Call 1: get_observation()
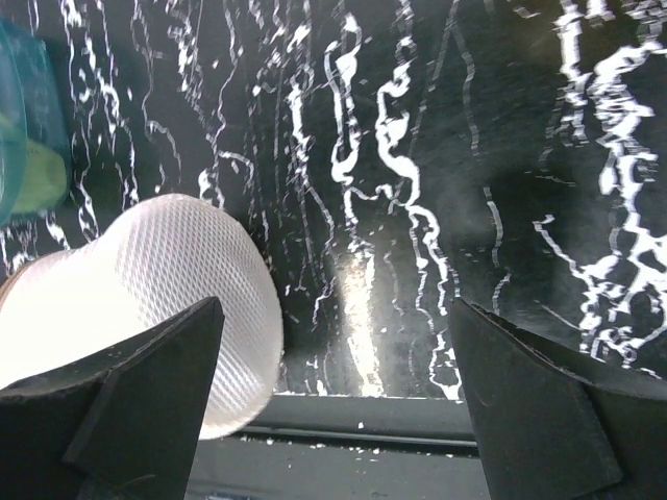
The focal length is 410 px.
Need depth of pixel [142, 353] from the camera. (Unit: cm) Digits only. 9.2
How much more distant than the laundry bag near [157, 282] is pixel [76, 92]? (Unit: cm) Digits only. 17.3
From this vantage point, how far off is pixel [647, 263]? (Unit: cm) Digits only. 24.3
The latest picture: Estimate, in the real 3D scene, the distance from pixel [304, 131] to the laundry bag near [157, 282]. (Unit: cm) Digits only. 16.0
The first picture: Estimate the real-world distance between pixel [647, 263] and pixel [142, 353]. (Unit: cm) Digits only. 27.7
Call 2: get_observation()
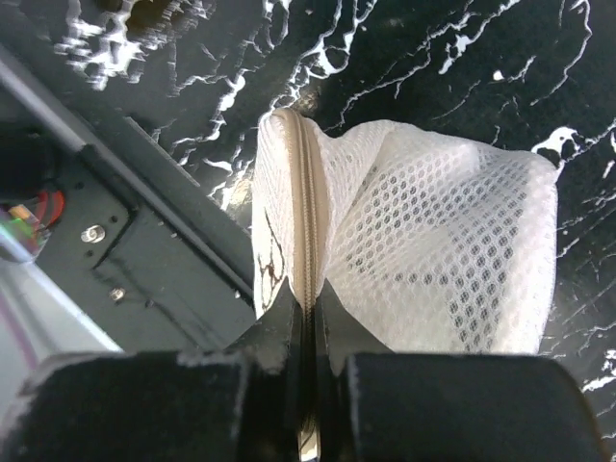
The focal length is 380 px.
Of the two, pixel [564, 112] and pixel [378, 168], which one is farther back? pixel [564, 112]
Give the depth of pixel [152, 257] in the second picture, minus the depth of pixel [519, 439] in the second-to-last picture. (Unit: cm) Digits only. 21.8
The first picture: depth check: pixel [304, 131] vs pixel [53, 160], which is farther pixel [53, 160]
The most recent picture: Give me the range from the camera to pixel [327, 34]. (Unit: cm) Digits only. 25.5
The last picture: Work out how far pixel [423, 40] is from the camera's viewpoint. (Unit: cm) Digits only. 24.4
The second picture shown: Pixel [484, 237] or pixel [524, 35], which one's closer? pixel [484, 237]
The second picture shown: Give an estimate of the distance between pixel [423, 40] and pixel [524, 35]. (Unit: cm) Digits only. 6.0
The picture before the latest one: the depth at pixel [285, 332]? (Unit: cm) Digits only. 34.6
